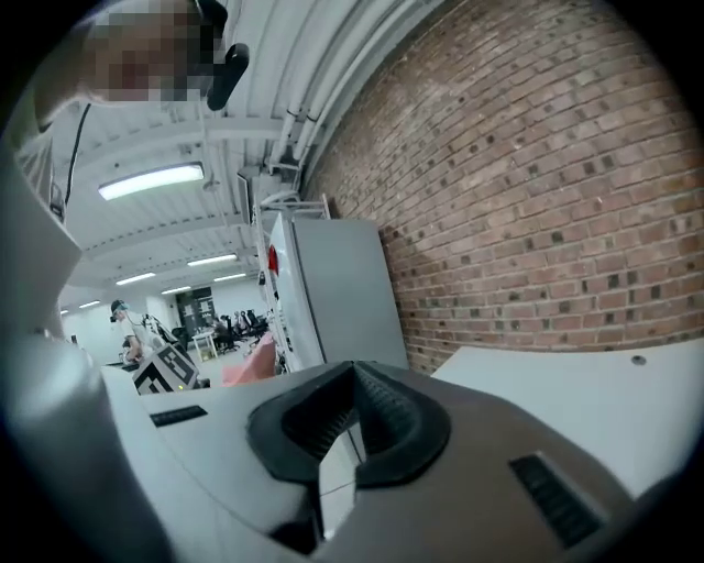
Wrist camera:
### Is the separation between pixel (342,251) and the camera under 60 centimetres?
No.

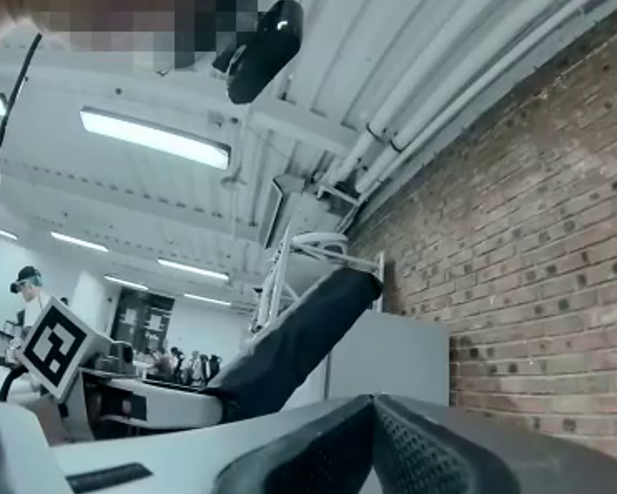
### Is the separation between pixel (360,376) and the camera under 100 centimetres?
Yes.

